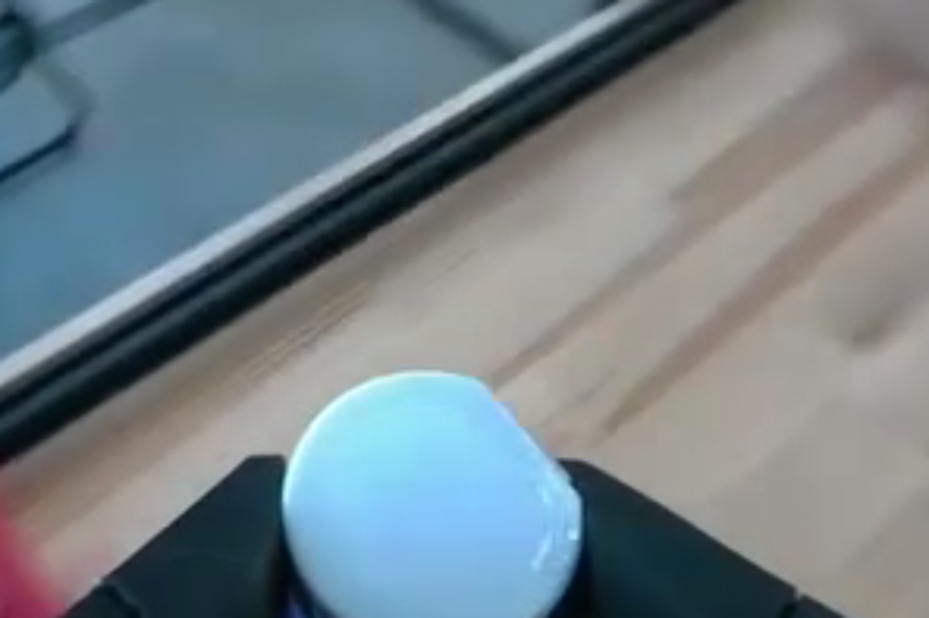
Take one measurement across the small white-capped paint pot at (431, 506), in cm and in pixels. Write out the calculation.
Actual size ≈ 2.2 cm
Edges: (301, 585), (562, 588)
Size in the image = sqrt((562 - 301)^2 + (588 - 585)^2) = 261 px
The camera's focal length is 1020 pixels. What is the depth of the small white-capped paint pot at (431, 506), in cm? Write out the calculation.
Distance from the camera = focal length * actual size / size in the image = 1020 * 2.2 / 261 = 8.6 cm
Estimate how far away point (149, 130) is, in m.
1.793
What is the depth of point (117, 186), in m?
1.712
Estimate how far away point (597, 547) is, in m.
0.086
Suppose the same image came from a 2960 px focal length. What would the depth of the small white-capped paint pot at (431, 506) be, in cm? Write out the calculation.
Distance from the camera = focal length * actual size / size in the image = 2960 * 2.2 / 261 = 25.0 cm
